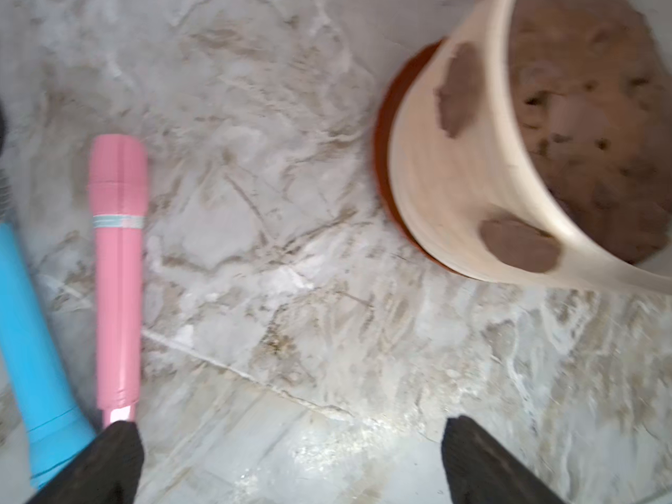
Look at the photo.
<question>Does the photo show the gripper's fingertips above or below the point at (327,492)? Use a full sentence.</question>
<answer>The gripper's fingertips appear above the point at (327,492) in the photo.</answer>
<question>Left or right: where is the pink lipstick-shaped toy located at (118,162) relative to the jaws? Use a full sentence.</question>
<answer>For alignment with the pink lipstick-shaped toy located at (118,162), the direction of travel is left.</answer>
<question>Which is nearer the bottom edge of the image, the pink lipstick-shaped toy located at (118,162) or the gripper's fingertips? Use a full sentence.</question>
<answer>The gripper's fingertips are nearer the bottom of the image than the pink lipstick-shaped toy located at (118,162).</answer>
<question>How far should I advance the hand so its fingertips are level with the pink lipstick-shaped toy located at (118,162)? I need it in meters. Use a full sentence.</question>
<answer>Depth-wise, along the approach, the pink lipstick-shaped toy located at (118,162) lies in front of the fingers by 0.208 m.</answer>
